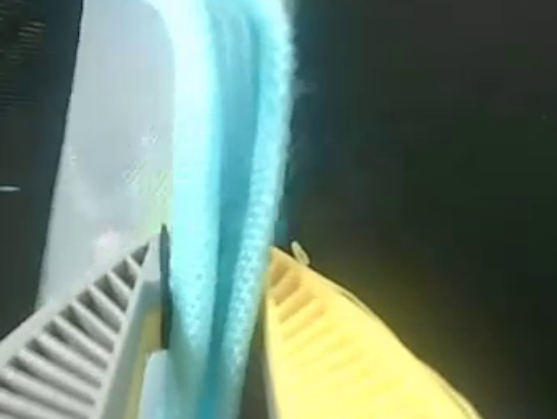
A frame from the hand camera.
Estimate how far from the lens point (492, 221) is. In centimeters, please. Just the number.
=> 30.7
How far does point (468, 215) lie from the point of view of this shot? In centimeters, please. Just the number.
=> 31.2
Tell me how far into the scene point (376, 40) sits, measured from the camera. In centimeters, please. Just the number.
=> 39.4
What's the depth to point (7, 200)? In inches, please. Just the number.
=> 15.5
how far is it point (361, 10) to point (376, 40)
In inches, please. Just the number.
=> 1.2
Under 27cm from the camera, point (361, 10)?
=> No
